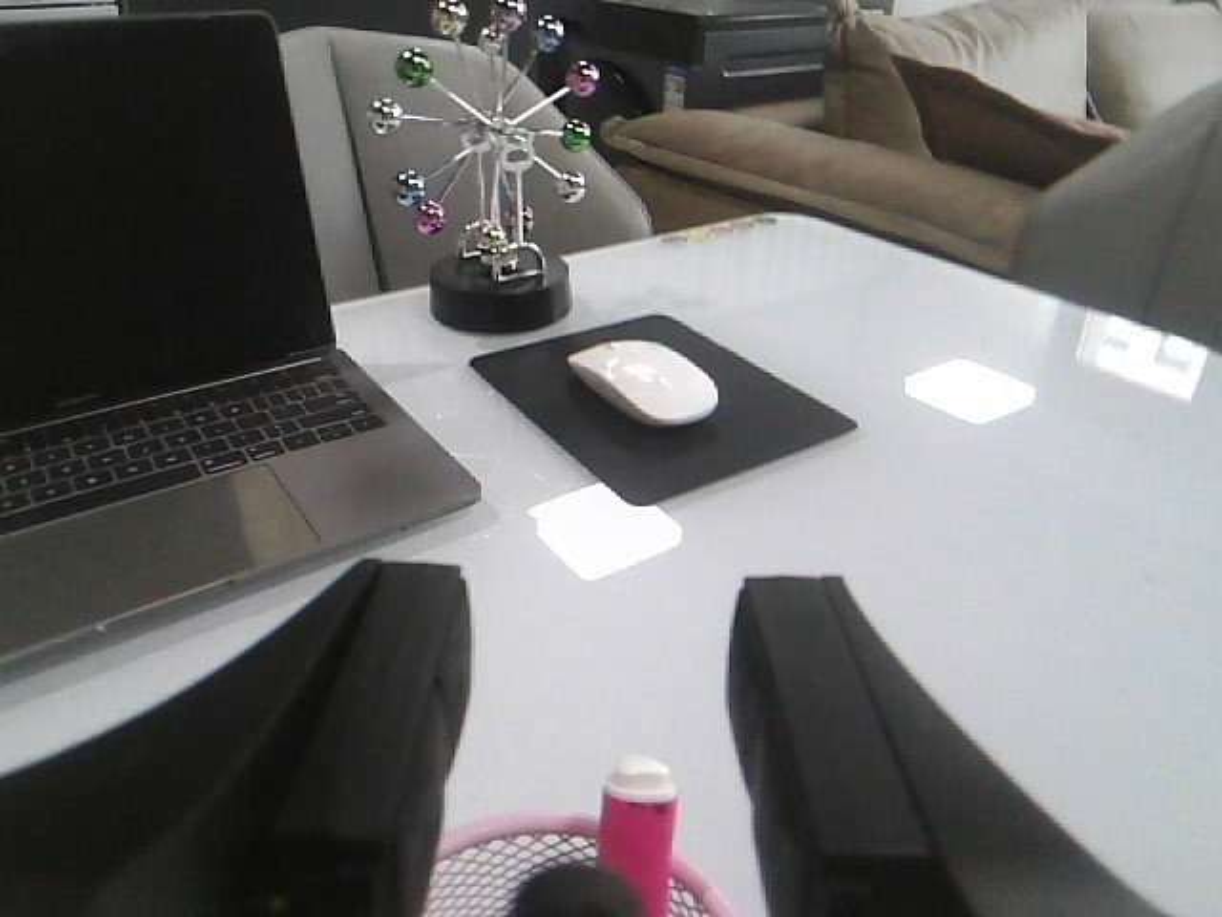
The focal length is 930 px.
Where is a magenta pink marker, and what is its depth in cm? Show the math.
Location: (638, 793)
Edges: (601, 831), (673, 838)
Size in the image = √((673 − 601)² + (838 − 831)²) = 72 px
Physical size ≈ 1.5 cm
Distance from the camera = focal length × physical size ÷ size in the image = 930 × 1.5 ÷ 72 = 19.4 cm
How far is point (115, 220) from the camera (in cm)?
52.7
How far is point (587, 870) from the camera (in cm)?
10.4
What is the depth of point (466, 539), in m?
0.45
